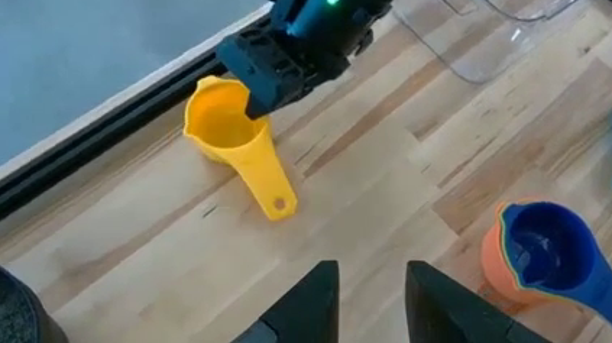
Counting only the direction the gripper points, the handle at pixel (266,185) is ahead of the jaw tips by 28.0 centimeters.
Compared with the fingertips, the handle at pixel (266,185) sits off to the side by 6.9 centimeters to the left.
